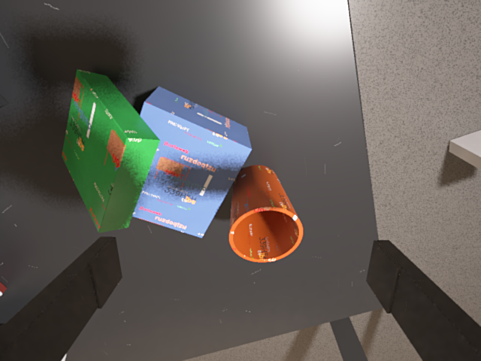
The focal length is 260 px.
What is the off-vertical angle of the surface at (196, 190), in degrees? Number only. 90
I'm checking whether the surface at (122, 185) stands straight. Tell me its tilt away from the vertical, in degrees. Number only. 51
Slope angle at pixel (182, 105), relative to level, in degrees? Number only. 90
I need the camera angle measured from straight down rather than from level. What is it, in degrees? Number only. 32
